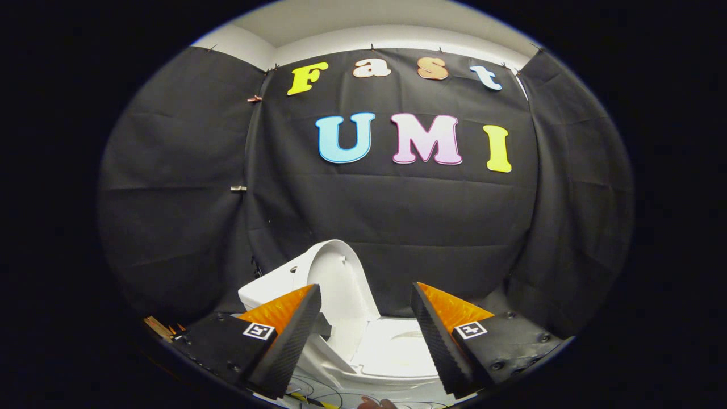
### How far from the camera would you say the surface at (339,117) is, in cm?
89.6 centimetres

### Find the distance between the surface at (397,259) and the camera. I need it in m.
0.882 metres

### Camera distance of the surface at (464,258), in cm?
83.4 centimetres

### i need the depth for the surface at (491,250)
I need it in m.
0.811 metres

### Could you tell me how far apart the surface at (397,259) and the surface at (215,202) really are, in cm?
105.5 centimetres

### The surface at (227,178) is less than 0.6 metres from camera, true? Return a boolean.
False

